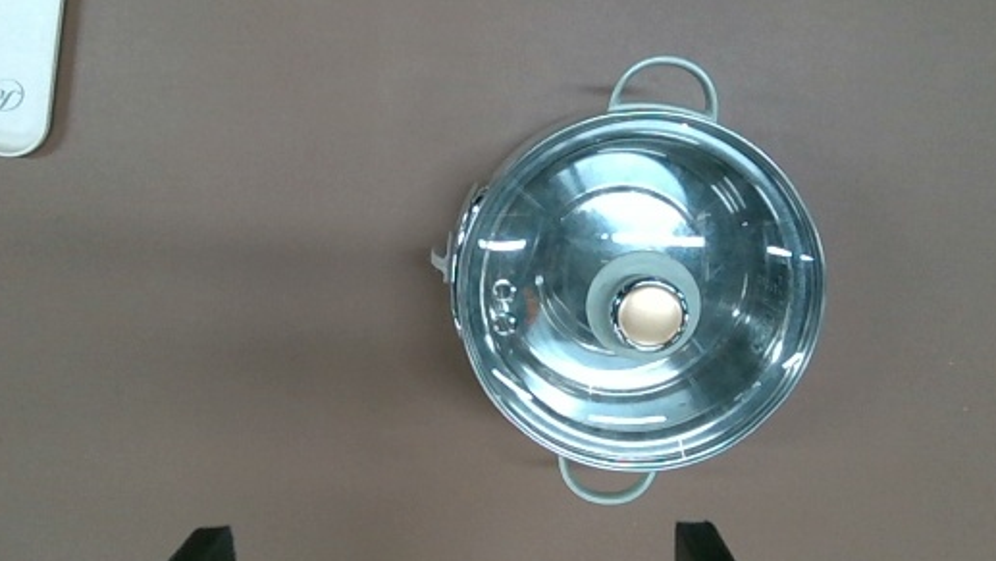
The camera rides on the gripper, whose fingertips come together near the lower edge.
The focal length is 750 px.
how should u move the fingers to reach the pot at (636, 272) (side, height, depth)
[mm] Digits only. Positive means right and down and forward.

[+93, -21, +294]

